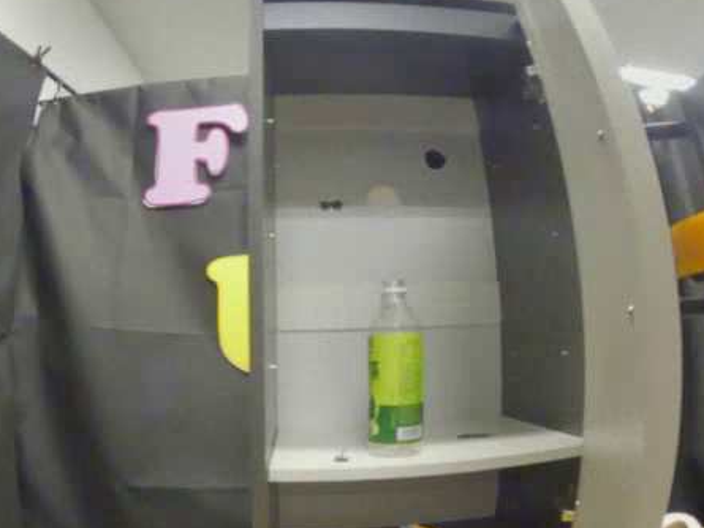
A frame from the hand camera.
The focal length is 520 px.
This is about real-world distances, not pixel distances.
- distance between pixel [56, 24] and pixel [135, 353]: 201 centimetres
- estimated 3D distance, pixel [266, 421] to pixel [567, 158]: 47 centimetres
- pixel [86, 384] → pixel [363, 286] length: 70 centimetres
